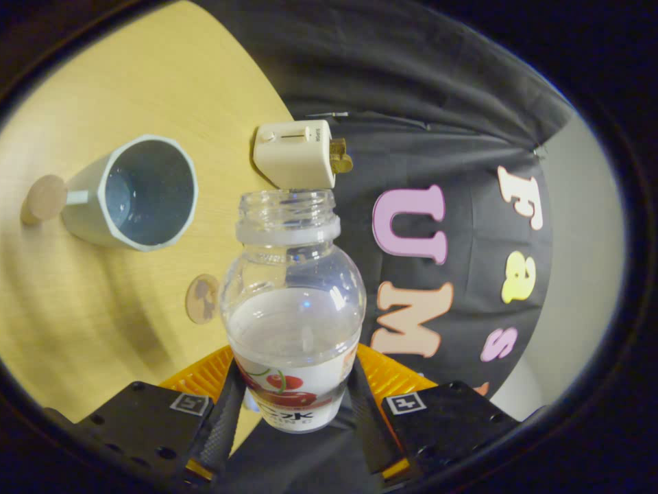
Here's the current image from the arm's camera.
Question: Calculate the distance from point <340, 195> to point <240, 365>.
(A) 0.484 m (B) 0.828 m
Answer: (B) 0.828 m

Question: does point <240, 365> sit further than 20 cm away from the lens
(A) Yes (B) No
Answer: (B) No

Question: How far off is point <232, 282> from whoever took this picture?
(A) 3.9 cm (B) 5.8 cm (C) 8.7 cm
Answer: (C) 8.7 cm

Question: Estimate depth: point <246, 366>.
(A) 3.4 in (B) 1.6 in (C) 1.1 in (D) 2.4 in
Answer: (A) 3.4 in

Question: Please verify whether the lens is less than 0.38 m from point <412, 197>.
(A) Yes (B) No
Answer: (B) No

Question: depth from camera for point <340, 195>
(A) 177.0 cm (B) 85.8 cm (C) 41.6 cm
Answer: (B) 85.8 cm

